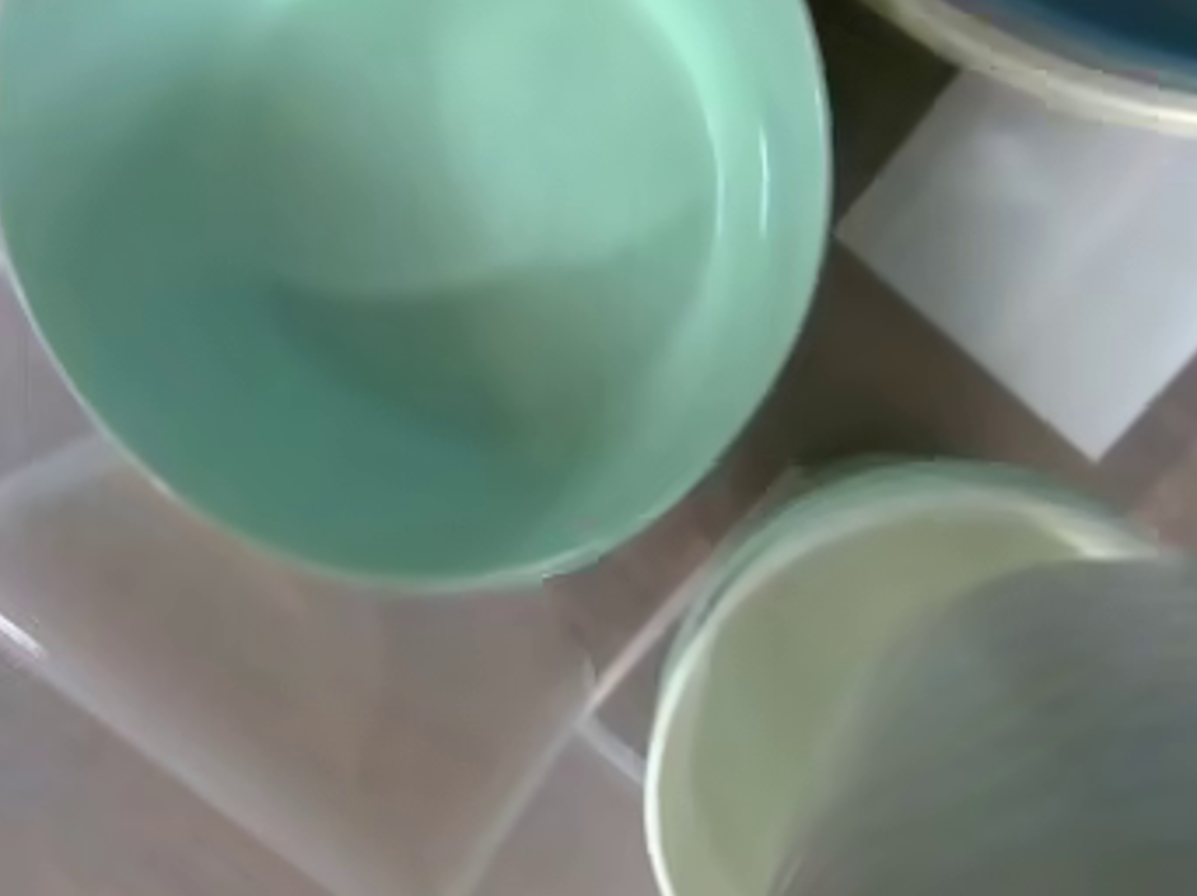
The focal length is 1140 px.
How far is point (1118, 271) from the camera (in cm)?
22.3
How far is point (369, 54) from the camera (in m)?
0.196
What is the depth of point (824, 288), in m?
0.227
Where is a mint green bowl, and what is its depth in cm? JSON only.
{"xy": [411, 190], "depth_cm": 20.3}
